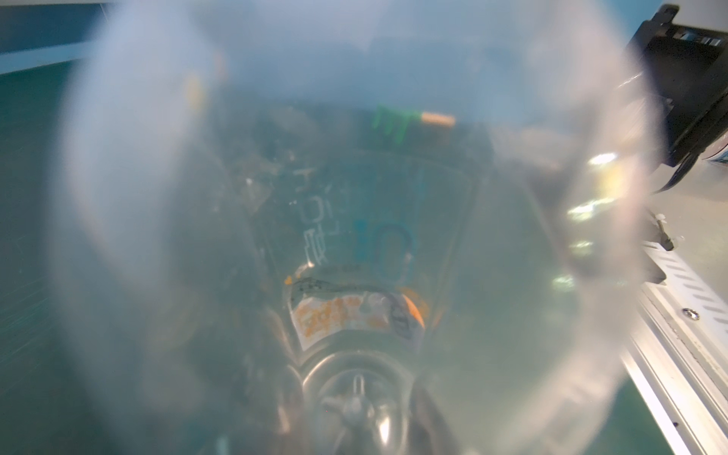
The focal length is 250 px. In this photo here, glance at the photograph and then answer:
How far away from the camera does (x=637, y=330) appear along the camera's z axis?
0.182 meters

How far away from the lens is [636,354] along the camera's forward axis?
0.554ft

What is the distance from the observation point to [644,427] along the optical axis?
138 millimetres

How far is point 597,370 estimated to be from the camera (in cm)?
15.8

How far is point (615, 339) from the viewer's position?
0.576 feet

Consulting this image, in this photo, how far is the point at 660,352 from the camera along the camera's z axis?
0.171 m

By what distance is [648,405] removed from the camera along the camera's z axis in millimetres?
146
